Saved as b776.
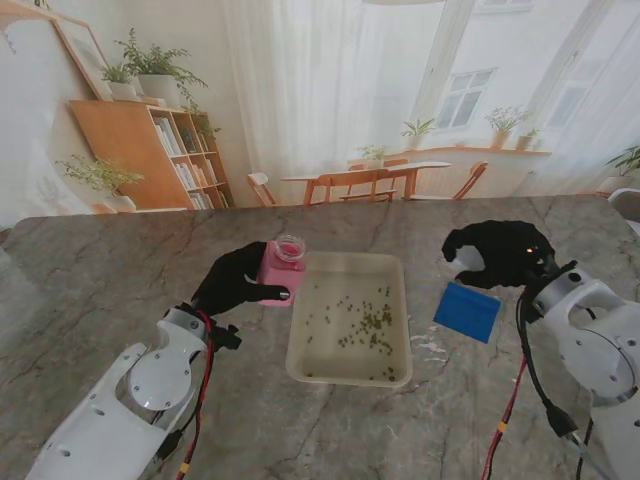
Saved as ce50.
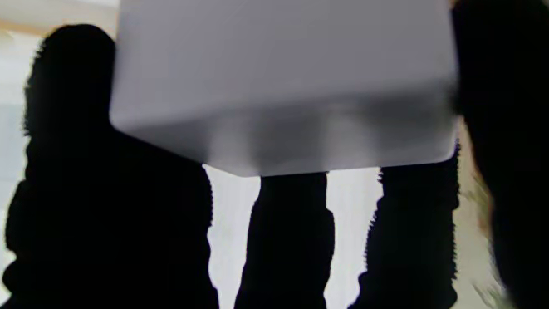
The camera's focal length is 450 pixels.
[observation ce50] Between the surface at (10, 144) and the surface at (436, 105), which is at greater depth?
The surface at (10, 144)
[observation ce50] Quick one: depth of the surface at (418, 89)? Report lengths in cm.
6.9 cm
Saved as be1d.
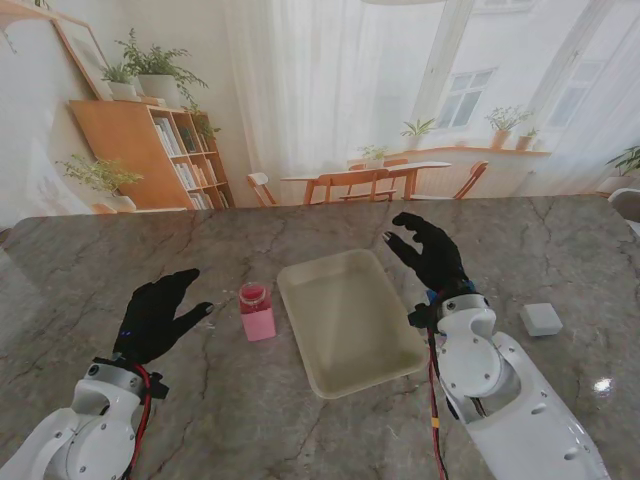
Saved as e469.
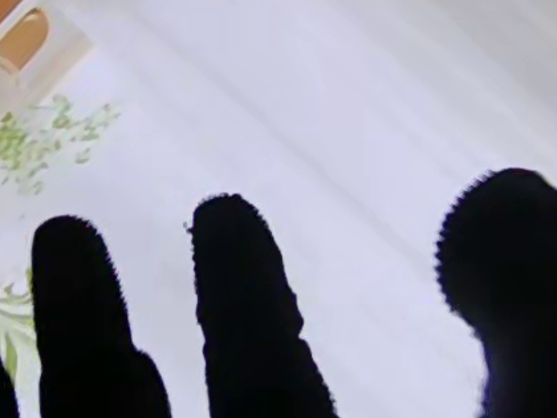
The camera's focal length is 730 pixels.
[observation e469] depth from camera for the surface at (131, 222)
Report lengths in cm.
40.2 cm
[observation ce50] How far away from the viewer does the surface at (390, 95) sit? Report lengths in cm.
7.1 cm
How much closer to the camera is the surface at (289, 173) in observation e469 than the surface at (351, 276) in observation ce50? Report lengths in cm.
8.4 cm
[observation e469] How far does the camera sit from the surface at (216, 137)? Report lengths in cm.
41.0 cm
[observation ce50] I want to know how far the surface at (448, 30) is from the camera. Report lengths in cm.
6.8 cm
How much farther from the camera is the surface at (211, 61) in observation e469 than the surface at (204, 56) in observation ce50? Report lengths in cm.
33.2 cm
